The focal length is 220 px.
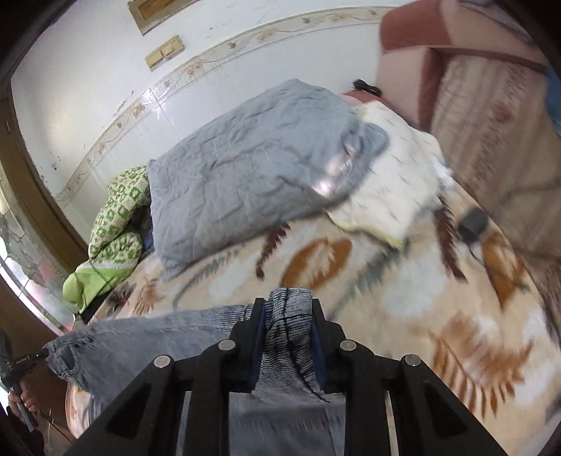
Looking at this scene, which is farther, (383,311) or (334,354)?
(383,311)

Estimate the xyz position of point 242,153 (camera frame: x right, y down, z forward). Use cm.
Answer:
(-9.6, -21.5, 45.6)

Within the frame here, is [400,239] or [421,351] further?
[400,239]

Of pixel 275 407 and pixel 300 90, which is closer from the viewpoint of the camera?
pixel 275 407

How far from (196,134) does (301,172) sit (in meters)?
0.362

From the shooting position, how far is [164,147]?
30.03 inches

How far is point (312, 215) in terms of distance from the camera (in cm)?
48.6

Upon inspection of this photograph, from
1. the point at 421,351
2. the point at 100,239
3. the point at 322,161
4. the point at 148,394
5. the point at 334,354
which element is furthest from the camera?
the point at 100,239

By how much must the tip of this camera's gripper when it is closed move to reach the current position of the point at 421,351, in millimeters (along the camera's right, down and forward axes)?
(164, 89, 71)

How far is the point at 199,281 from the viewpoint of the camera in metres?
0.486

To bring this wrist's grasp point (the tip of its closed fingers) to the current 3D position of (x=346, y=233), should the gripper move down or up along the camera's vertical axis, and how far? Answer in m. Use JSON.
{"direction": "up", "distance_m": 0.065}

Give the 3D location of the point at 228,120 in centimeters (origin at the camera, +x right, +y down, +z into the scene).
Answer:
(-14.9, -34.0, 49.3)

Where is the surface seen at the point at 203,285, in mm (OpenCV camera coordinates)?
(-189, 88, 471)

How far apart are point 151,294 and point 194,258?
0.594 feet

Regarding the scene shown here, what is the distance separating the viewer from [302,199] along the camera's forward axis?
1.422ft

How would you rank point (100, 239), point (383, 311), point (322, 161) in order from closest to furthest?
1. point (383, 311)
2. point (322, 161)
3. point (100, 239)

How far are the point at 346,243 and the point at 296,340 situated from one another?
32.0cm

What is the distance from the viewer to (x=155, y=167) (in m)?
0.559

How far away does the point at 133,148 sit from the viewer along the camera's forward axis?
0.732m

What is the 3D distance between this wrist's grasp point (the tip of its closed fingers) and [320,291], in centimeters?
22.6

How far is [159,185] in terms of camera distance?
550mm

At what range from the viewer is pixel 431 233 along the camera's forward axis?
318mm

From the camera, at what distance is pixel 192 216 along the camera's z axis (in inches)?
18.78

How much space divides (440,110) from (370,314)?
531 millimetres

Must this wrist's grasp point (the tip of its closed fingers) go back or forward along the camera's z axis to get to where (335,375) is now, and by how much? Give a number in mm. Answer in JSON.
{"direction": "back", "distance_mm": 66}

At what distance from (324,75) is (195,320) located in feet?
2.933

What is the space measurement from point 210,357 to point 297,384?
65 mm
